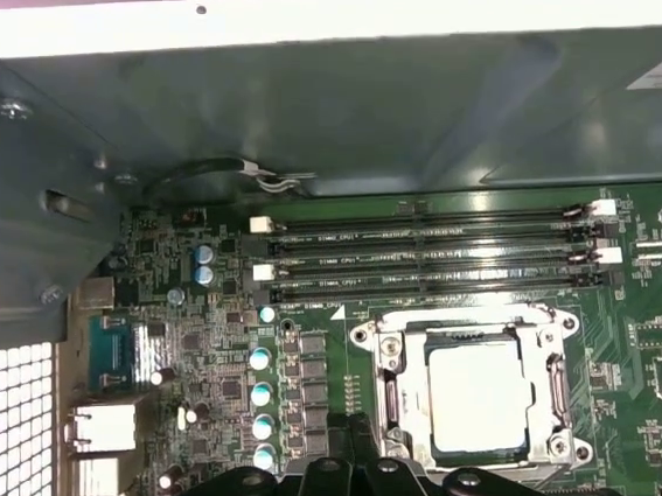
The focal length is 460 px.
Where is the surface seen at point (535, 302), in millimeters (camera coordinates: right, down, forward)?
(92, 25, 210)

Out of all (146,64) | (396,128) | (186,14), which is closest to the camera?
(186,14)

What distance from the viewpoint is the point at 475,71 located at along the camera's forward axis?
10.5 cm

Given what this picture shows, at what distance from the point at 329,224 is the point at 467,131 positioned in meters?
0.08

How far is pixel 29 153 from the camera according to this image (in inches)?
4.29

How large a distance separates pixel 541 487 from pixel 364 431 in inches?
4.45

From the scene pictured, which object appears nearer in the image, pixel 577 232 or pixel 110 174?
pixel 110 174

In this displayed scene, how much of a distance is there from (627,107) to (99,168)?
6.14 inches

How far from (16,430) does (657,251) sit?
26.8 cm

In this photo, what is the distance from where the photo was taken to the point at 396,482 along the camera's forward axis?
0.10 meters

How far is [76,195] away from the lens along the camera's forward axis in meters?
0.13

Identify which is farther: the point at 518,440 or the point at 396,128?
the point at 518,440

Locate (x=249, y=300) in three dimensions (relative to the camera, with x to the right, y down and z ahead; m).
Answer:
(-0.037, 0.024, 0.207)

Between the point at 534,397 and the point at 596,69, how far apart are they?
0.472 ft

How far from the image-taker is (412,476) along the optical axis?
10.6 centimetres

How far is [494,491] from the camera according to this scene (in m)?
0.10

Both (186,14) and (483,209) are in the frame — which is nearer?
(186,14)

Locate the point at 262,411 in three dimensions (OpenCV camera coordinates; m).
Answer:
(-0.030, 0.071, 0.201)

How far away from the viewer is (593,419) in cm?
20.6

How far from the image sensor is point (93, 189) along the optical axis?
5.64 inches

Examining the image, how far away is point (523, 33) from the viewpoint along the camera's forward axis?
6.6 centimetres

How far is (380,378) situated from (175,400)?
9.0cm

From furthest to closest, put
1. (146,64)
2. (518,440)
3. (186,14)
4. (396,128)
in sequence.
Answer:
(518,440) → (396,128) → (146,64) → (186,14)
